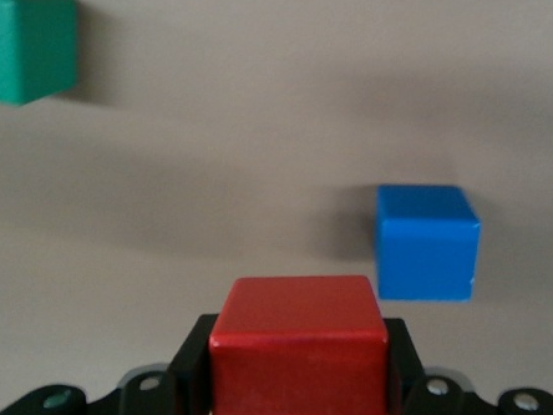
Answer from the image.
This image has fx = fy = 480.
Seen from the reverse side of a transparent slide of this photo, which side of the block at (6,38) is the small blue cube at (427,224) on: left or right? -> Left.
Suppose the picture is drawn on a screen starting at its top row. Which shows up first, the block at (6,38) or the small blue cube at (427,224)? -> The block.
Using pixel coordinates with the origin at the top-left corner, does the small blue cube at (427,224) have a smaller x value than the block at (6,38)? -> No.
